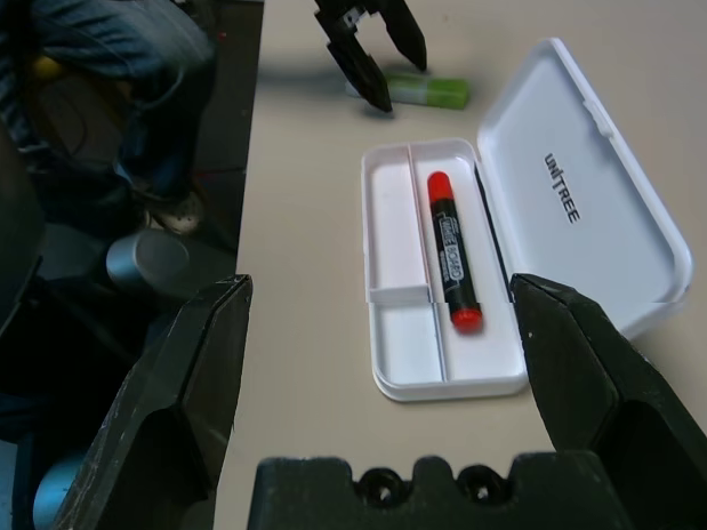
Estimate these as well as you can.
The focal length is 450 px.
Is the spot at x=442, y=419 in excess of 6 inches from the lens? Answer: yes
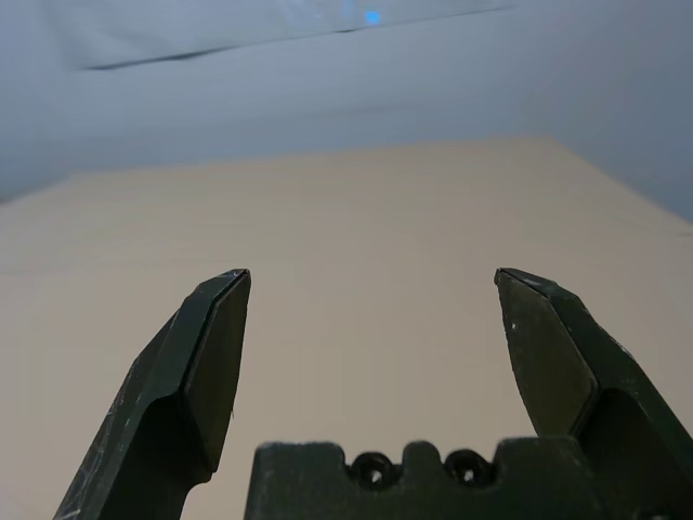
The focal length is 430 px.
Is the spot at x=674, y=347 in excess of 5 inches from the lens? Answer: yes
